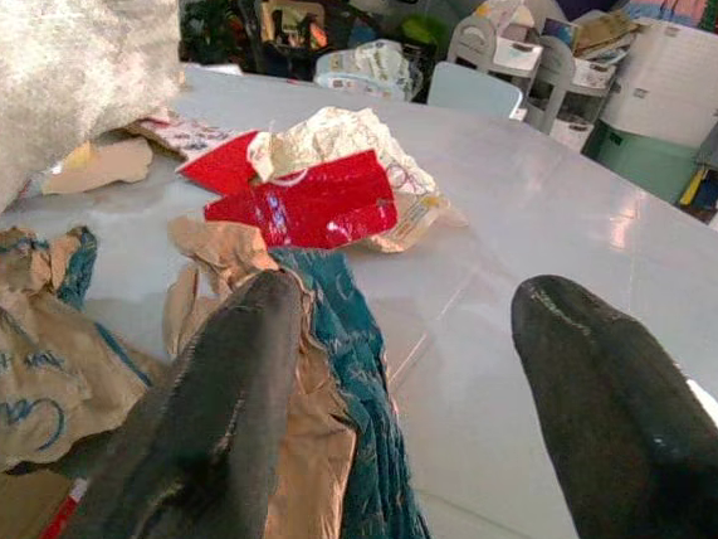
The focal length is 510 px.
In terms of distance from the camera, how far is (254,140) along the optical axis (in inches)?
15.83

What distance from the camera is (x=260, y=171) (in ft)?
1.25

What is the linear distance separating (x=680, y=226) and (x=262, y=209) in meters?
0.49

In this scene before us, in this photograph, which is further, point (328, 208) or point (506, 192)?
point (506, 192)

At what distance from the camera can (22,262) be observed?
0.18m

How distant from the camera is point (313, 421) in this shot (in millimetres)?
140

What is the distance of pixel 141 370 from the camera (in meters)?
0.17

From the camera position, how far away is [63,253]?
204 millimetres

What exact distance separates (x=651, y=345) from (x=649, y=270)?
1.341 feet

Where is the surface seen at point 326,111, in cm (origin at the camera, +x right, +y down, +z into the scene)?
(-2.6, -12.7, 41.1)

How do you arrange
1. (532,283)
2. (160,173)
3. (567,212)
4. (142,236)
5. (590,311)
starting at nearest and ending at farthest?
1. (590,311)
2. (532,283)
3. (142,236)
4. (160,173)
5. (567,212)

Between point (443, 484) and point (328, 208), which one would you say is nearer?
point (443, 484)

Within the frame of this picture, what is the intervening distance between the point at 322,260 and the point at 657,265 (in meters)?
0.37

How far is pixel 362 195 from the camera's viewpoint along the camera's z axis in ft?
0.98

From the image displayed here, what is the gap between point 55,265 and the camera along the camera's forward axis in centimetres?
19.8

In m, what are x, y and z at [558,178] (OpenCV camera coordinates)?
(0.239, -0.109, 0.609)

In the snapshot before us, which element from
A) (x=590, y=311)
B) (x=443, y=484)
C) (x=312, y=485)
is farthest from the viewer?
(x=443, y=484)

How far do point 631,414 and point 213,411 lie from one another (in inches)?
2.02

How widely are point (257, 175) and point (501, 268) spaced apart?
0.19m

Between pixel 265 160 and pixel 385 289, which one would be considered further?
pixel 265 160

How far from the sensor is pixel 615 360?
0.07 metres

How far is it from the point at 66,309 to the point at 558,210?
44.5 centimetres

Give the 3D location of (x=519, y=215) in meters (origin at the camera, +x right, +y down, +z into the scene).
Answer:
(0.145, -0.048, 0.461)
